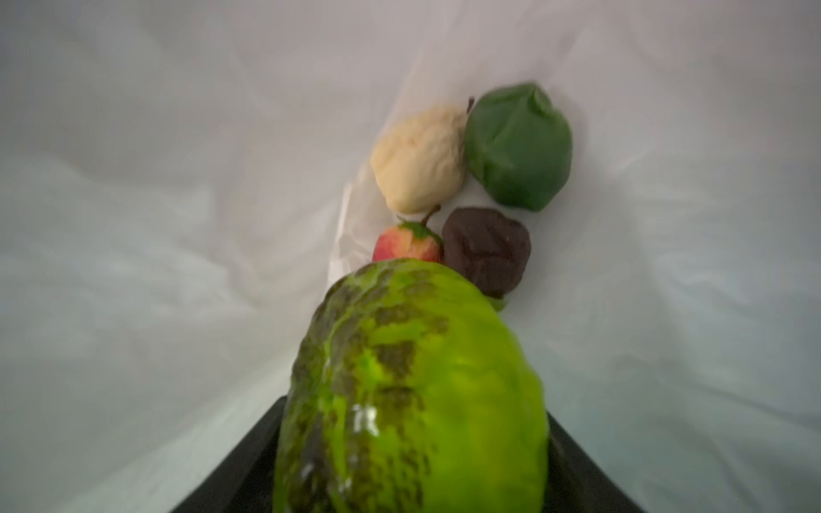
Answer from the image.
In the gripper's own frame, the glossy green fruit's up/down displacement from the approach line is 3.5 cm up.
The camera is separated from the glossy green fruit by 6.2 cm.
